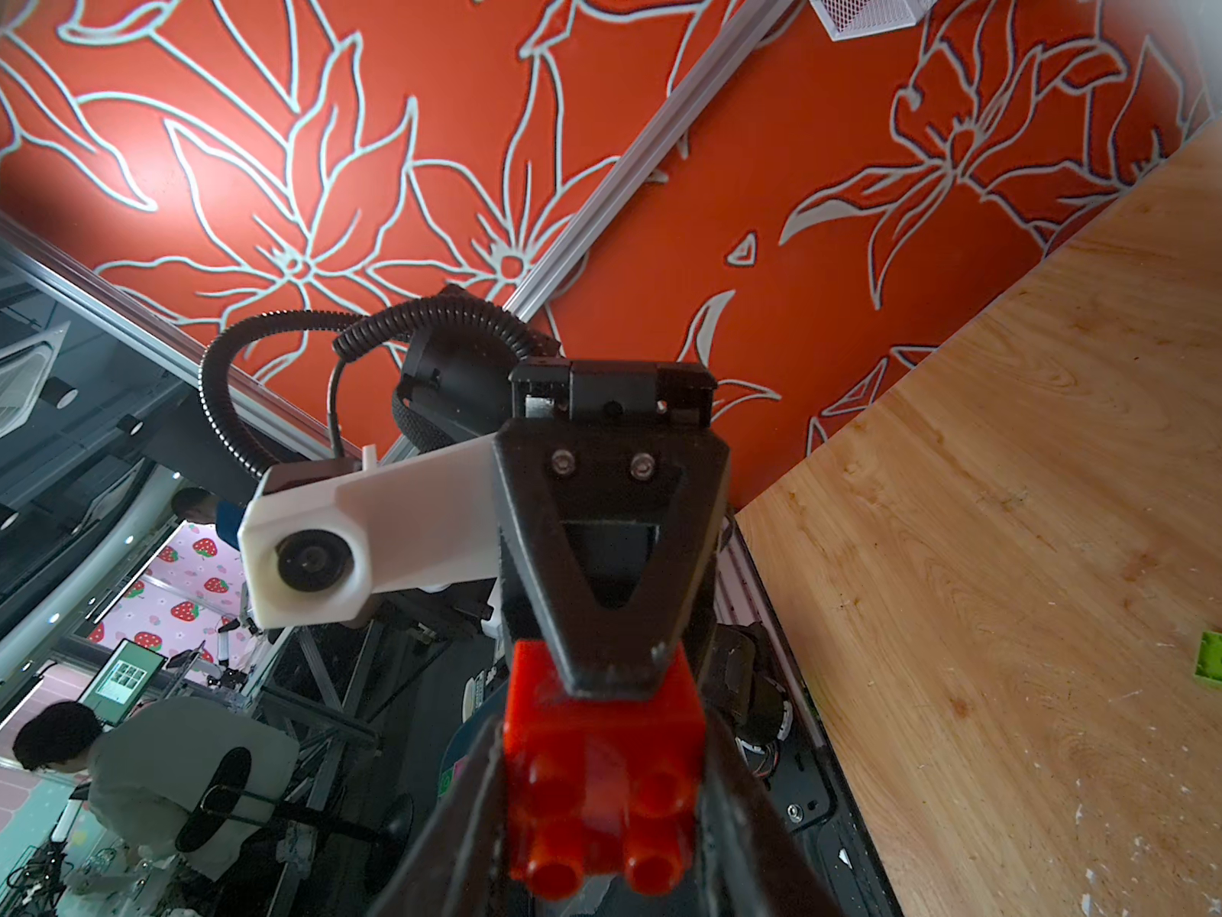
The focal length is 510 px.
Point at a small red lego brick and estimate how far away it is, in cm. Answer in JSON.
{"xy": [605, 762], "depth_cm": 8.1}
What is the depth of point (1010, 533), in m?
0.478
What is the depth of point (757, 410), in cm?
74.4
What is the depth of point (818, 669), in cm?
54.2
